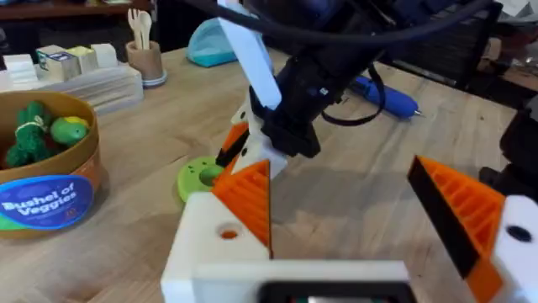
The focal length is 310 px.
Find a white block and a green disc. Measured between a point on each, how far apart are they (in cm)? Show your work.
White block: pixel (105, 50), depth ≈ 49.7 cm
Green disc: pixel (197, 175), depth ≈ 38.3 cm
Offset across the image ≈ 26.1 cm
Depth offset = 49.7 − 38.3 = 11.4 cm
Total distance = √(offset across the image² + depth offset²) = √(26.1² + 11.4²) = 28.5 cm
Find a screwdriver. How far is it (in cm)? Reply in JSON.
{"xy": [400, 104], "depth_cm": 62.5}
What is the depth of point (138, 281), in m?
0.28
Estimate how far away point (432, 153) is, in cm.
55.5
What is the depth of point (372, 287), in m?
0.08
